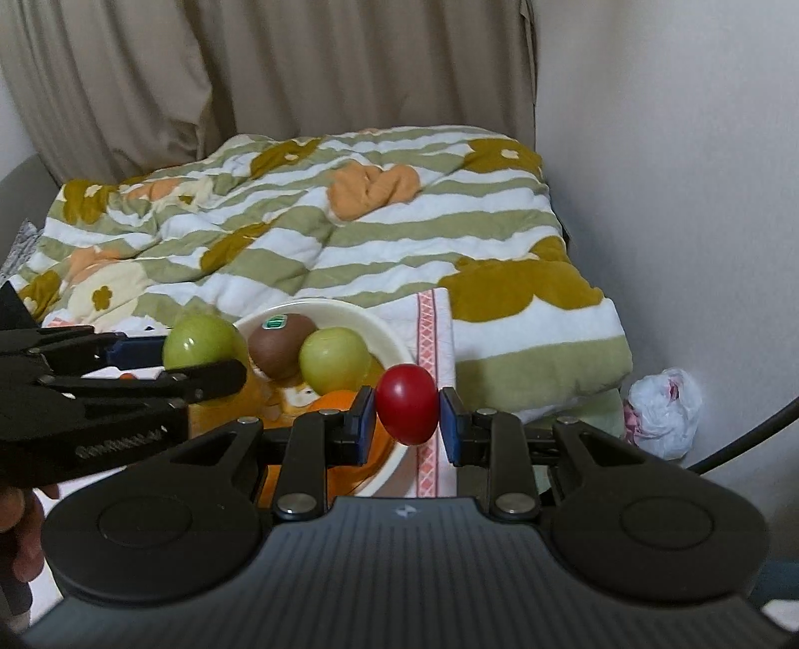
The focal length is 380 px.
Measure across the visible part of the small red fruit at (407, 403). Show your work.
True size: about 3.1 cm
Endpoints: (407, 364), (407, 445)
Apparent size = 445 - 364 = 81 px
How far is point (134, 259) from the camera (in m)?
0.748
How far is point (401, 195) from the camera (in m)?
0.822
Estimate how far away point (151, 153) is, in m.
1.122
